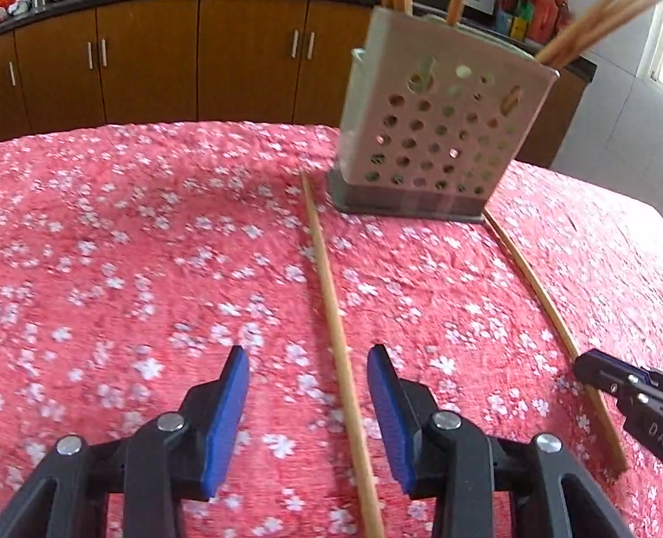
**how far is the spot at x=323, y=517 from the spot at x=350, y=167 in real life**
20.4 centimetres.

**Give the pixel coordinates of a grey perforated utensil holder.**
x=431, y=125

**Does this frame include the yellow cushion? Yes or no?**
No.

